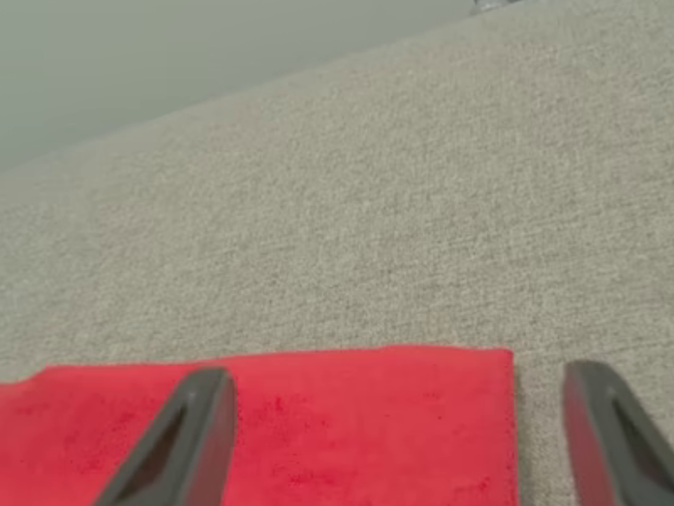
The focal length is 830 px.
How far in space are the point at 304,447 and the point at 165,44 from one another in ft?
2.011

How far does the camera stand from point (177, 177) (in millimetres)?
362

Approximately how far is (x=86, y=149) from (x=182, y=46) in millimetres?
308

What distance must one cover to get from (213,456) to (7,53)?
2.475 feet

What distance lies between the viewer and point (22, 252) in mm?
365

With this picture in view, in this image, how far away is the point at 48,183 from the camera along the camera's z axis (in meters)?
0.428

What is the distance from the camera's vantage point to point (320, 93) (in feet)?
1.251

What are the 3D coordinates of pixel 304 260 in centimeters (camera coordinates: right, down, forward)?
(-1.0, 0.3, 27.4)

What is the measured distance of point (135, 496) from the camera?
84mm

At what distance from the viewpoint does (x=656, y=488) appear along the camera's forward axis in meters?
0.084

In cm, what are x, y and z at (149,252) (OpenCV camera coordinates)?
(-7.0, 0.0, 31.9)

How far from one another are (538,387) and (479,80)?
161 mm

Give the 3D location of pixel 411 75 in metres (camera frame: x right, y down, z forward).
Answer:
(0.032, -0.074, 0.356)

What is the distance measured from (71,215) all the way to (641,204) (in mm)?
249

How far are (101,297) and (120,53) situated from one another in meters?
0.491

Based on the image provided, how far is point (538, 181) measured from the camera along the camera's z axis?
257mm

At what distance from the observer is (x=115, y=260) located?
12.82 inches

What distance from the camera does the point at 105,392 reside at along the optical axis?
0.751ft
